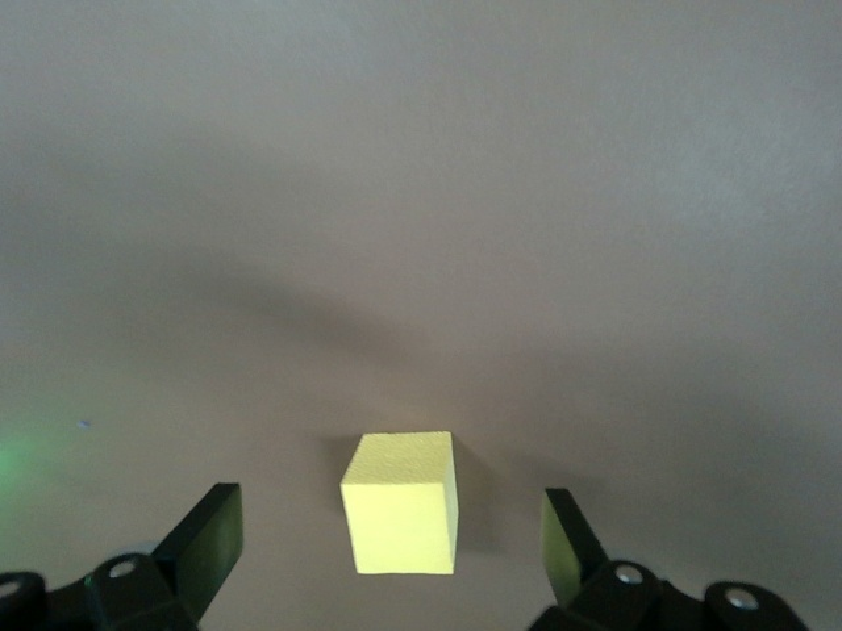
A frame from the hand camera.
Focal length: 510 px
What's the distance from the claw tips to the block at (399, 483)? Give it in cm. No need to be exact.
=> 12 centimeters away.
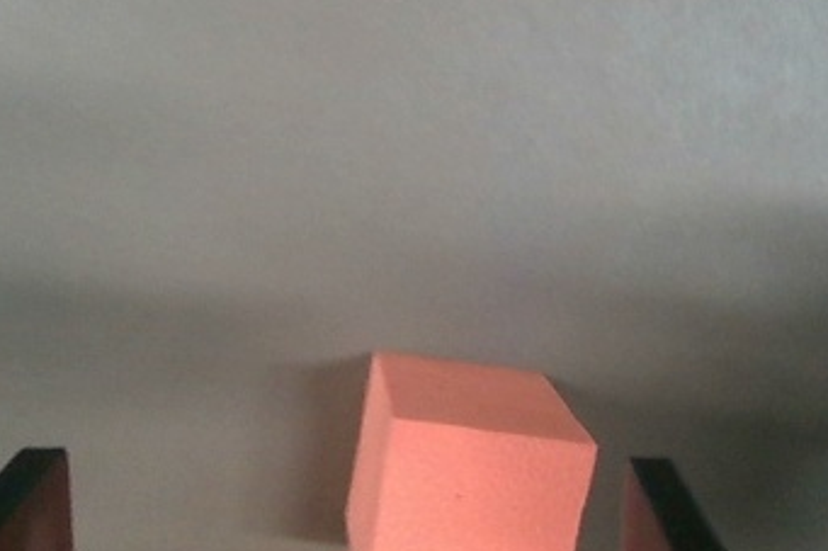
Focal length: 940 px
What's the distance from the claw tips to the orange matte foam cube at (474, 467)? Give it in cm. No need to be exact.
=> 10 centimeters away.
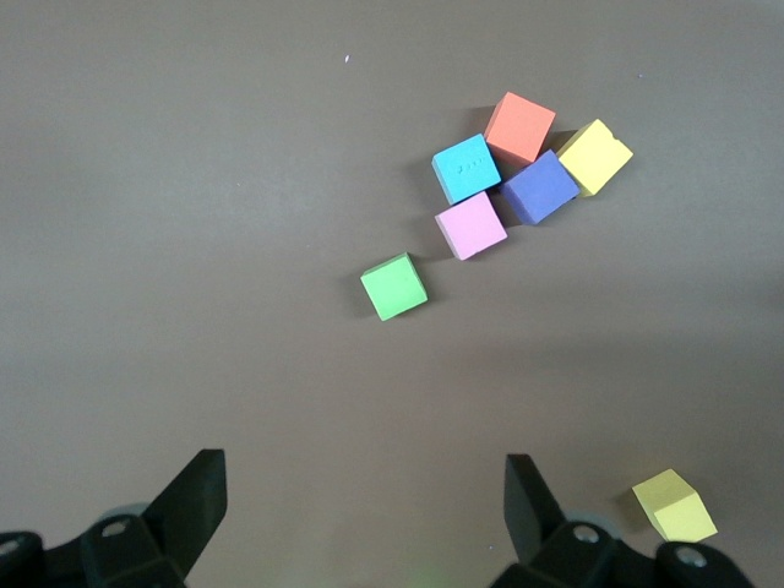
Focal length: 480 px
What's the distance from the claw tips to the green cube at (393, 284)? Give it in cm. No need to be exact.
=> 41 centimeters away.
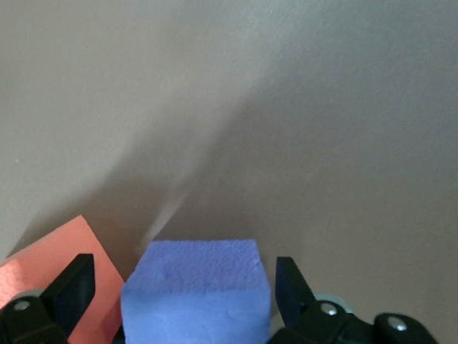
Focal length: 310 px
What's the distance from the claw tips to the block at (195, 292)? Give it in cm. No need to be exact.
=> 4 centimeters away.
